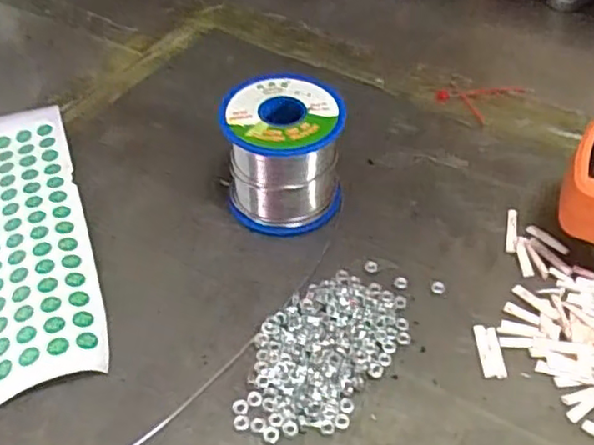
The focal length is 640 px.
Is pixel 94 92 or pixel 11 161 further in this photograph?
pixel 94 92

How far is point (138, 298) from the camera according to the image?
1.079 feet

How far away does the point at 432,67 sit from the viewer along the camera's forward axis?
0.478 m

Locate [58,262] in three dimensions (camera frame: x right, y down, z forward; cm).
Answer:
(-12.3, 2.1, 33.4)

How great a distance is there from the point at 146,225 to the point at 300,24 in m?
0.240

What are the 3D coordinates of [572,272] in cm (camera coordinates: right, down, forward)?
(14.4, 2.6, 33.2)

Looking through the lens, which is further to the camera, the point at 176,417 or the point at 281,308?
the point at 281,308

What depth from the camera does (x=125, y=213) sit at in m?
0.369

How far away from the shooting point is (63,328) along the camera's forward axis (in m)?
0.305

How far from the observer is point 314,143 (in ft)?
1.068

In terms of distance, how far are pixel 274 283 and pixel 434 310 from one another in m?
0.083

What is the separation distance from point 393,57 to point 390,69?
18mm

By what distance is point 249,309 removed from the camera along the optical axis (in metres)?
0.325

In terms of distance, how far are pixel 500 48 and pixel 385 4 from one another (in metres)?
0.105

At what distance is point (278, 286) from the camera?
33.5 cm

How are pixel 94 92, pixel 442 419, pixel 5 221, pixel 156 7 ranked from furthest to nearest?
1. pixel 156 7
2. pixel 94 92
3. pixel 5 221
4. pixel 442 419

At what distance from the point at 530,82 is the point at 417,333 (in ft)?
0.802

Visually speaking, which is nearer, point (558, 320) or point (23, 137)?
point (558, 320)

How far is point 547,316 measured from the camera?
1.027ft

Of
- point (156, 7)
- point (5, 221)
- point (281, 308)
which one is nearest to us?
point (281, 308)

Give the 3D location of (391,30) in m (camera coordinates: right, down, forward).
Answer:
(0.076, -0.154, 0.513)

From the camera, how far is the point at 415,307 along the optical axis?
32.6 centimetres

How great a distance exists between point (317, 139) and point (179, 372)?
0.132 metres
